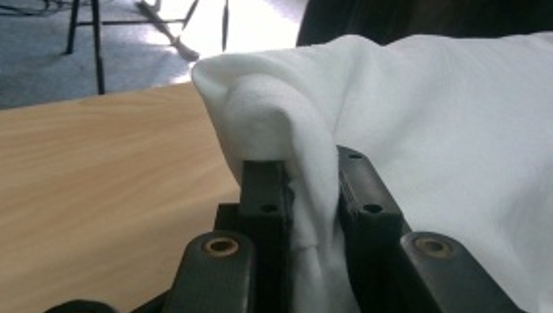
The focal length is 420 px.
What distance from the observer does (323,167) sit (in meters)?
0.09

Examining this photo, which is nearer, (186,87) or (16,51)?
(186,87)

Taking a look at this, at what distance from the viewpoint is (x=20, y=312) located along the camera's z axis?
0.22m

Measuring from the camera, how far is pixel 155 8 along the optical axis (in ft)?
6.10

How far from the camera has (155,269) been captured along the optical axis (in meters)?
0.26

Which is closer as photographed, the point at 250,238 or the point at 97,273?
the point at 250,238

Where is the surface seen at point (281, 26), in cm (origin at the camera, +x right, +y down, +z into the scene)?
(2.4, -68.2, 221.8)

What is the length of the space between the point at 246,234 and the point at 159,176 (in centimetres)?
25.9

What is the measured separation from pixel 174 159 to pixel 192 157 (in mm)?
15

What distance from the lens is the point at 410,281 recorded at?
0.216 feet

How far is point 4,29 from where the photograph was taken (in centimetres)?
153.2

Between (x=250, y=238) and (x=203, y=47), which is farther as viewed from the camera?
(x=203, y=47)

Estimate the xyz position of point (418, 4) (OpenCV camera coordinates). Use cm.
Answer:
(50.2, -53.7, 151.4)

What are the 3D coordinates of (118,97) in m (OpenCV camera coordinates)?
(-0.147, -0.055, 0.388)

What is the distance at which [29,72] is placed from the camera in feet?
4.51

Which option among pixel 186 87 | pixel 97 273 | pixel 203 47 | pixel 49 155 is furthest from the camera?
pixel 203 47

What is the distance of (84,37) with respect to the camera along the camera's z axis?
1622 mm

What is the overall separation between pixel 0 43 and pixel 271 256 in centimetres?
174.0

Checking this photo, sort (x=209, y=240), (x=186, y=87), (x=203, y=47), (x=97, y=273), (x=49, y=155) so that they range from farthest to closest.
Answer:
(x=203, y=47) → (x=186, y=87) → (x=49, y=155) → (x=97, y=273) → (x=209, y=240)

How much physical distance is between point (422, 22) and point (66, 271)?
5.014 feet

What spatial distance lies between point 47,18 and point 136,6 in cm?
38.9

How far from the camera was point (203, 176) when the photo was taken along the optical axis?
33.7 cm

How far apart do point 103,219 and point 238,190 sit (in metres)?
0.10
